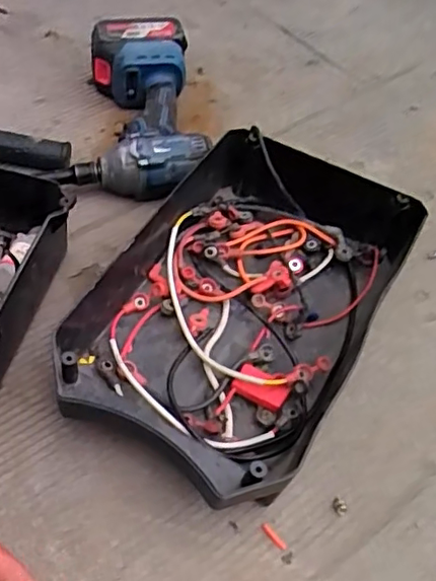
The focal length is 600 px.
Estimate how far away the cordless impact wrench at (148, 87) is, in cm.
69.7
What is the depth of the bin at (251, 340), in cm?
54.8
